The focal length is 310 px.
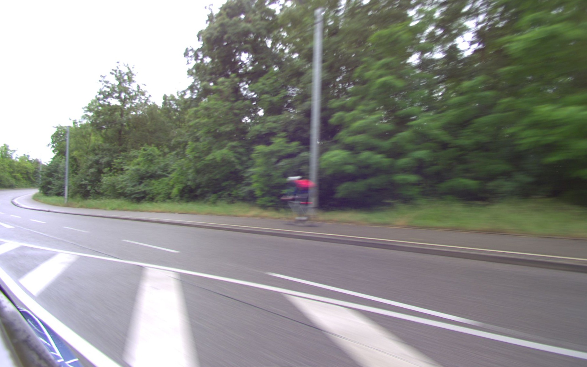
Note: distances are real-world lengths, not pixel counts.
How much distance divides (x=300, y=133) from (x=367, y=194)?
5929 mm

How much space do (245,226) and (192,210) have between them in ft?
24.3

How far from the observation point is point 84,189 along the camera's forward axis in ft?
116

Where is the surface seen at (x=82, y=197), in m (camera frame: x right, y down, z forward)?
(-24.65, 1.77, 36.39)

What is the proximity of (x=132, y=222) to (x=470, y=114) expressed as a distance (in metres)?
15.5

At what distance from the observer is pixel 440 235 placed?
27.4ft

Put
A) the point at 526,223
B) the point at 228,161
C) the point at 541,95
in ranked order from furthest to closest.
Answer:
the point at 228,161 → the point at 541,95 → the point at 526,223

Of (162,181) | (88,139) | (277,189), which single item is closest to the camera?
(277,189)

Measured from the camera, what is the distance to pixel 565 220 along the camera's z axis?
306 inches

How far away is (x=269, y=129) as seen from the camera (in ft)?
55.3

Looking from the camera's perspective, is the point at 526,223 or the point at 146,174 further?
the point at 146,174

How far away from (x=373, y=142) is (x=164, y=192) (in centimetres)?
1762

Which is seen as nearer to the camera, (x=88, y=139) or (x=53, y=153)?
(x=88, y=139)

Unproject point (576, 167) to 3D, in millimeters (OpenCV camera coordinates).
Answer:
(8440, -417, 8961)

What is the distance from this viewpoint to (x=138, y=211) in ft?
71.3

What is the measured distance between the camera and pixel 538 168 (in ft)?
31.4

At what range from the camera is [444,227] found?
29.6 ft

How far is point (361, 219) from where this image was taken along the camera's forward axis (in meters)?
10.8

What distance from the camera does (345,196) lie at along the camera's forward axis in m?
12.1

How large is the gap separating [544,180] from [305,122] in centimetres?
990

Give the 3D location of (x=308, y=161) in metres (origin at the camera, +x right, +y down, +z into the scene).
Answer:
(0.90, -0.97, 14.39)

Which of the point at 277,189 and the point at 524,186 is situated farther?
the point at 277,189

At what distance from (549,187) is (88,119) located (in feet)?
162
